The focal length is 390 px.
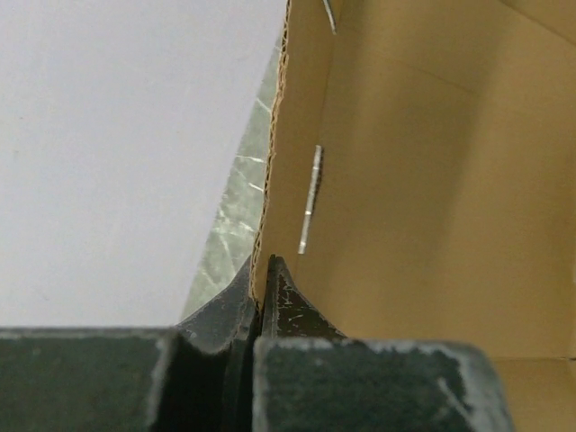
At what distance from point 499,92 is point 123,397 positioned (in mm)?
308

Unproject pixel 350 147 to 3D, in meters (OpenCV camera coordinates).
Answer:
(0.036, -0.040, 0.227)

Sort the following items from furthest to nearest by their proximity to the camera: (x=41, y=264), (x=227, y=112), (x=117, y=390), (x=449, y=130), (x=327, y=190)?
(x=227, y=112) > (x=41, y=264) > (x=449, y=130) > (x=327, y=190) > (x=117, y=390)

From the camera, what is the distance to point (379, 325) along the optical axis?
249 millimetres

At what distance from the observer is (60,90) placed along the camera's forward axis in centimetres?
42.4

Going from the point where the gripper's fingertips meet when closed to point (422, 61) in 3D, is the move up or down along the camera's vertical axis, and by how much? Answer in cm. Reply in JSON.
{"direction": "up", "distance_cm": 11.4}

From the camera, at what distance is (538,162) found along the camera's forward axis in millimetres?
298

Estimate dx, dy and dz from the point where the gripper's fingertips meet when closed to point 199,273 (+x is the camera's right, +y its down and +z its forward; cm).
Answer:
(-13.7, 7.5, 48.1)

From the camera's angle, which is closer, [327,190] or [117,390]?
[117,390]

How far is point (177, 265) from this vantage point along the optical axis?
0.61m

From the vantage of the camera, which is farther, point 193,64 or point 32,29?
point 193,64

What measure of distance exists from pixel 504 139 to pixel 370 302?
157 millimetres

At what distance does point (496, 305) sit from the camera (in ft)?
0.96

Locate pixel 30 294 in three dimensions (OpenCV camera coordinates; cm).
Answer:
(-32.2, 9.9, 47.7)

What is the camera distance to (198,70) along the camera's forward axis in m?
0.52

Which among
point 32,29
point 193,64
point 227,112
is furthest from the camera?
point 227,112

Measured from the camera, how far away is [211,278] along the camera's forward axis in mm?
609

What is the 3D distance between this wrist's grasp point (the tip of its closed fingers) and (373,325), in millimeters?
128

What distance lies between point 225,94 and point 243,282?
500 mm

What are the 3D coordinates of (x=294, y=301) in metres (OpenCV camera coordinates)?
(0.002, 0.021, 0.097)

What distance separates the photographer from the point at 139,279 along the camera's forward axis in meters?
0.58

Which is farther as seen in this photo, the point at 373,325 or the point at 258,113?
the point at 258,113

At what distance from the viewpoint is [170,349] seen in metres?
0.04

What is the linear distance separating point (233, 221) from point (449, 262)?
1.234 feet

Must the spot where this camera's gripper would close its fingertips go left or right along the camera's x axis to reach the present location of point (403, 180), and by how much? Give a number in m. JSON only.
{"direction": "right", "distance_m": 0.082}

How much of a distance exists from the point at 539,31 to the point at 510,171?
0.319 feet

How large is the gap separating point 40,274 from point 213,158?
0.28 meters
